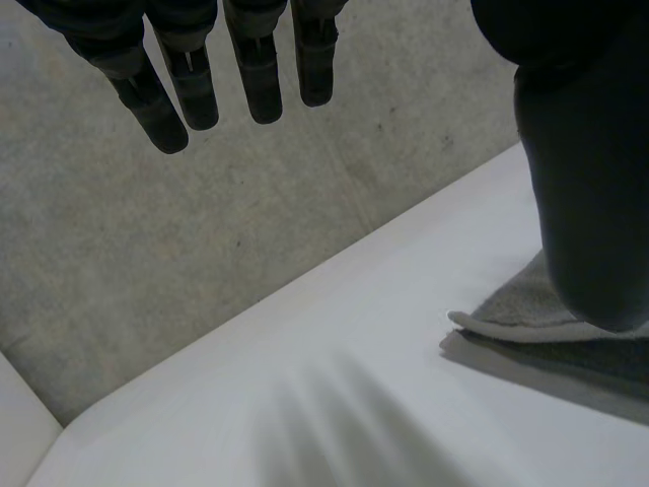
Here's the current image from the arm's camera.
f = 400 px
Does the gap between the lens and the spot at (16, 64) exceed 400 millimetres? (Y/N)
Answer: Y
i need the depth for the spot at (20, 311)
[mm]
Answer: 557 millimetres
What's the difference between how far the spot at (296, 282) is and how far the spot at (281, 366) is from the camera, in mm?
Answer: 262 millimetres
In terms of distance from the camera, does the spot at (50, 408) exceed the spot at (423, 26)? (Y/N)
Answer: N
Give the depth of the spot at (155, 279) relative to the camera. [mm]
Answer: 605 millimetres
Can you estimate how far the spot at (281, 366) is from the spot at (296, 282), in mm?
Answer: 268 millimetres
